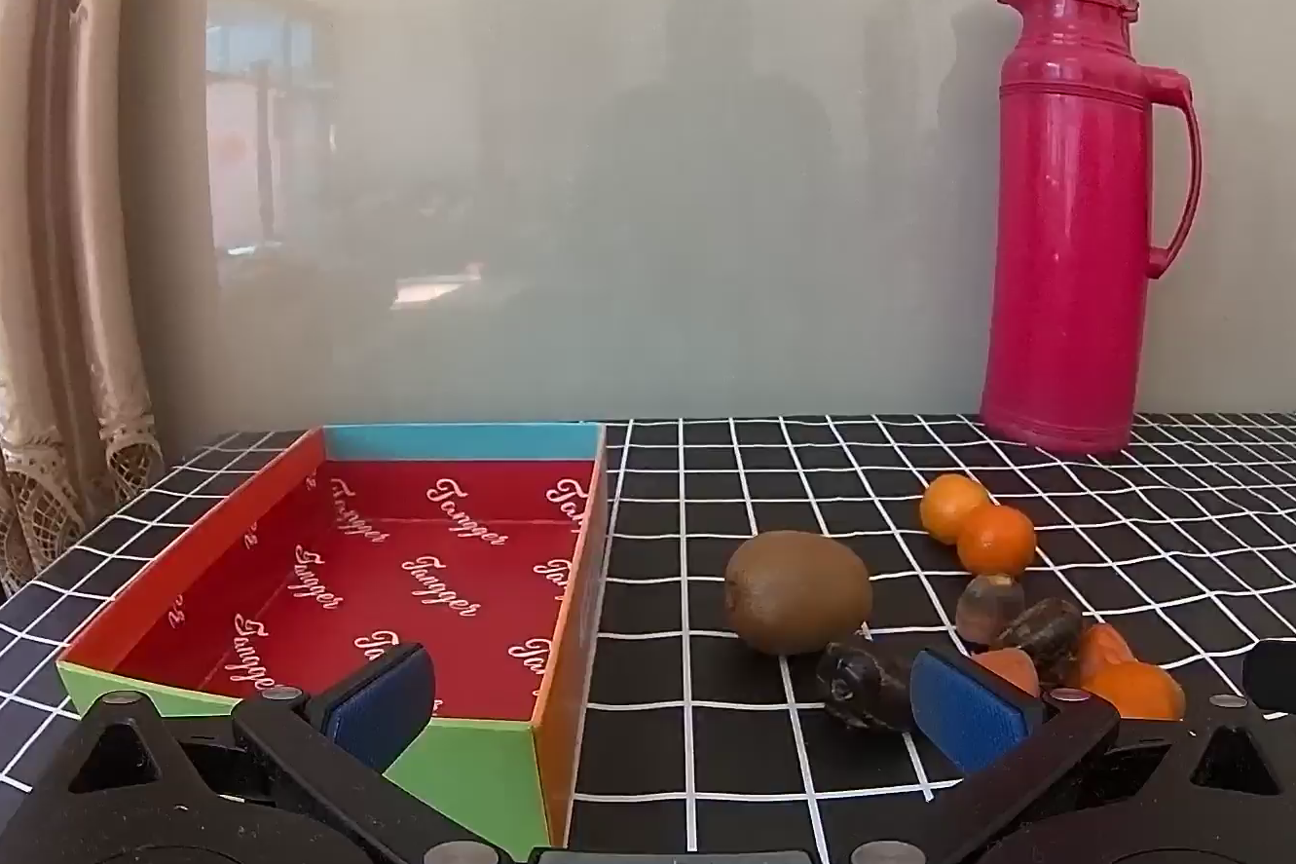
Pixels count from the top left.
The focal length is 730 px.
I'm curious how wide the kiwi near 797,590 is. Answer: 5.8 cm
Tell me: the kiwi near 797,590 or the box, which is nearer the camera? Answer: The kiwi
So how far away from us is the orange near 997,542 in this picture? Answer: 31.4 cm
